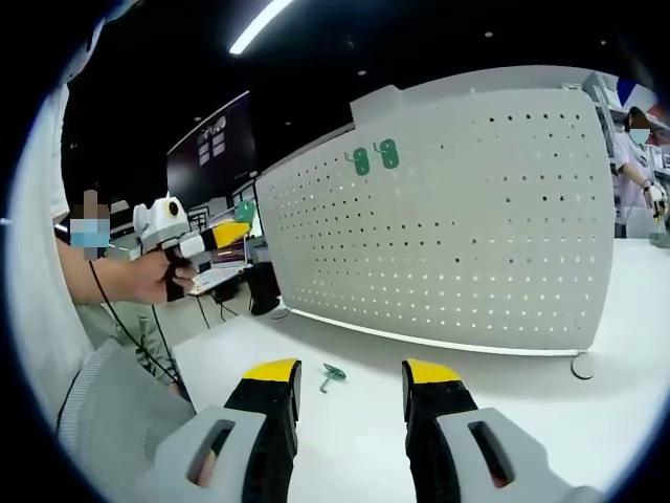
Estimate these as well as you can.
Q: Does the gap between the lens and the spot at (314, 322) exceed 30 cm?
A. Yes B. No
A: A.
Q: Between the spot at (432, 391) and the spot at (366, 425), which is further from where the shot was taken?
A. the spot at (366, 425) B. the spot at (432, 391)
A: A.
Q: Find the real distance, not the image one, between the spot at (177, 219) and the spot at (270, 331).
A. 16.3 cm B. 34.8 cm C. 158.1 cm D. 74.2 cm
A: B.
Q: Please give distance of the spot at (314, 322) from the spot at (432, 391).
A. 126.4 cm B. 28.7 cm C. 47.0 cm D. 77.1 cm
A: C.
Q: Camera distance of the spot at (270, 331)?
A. 49.8 cm B. 96.3 cm C. 186.0 cm
A: A.
Q: Checking: how far is the spot at (381, 376) from my camera right now?
A. 57.4 cm B. 29.8 cm
A: B.
Q: How far is the spot at (366, 425) from the spot at (381, 376)?
A. 15.1 cm B. 24.4 cm C. 5.8 cm D. 9.4 cm
A: D.
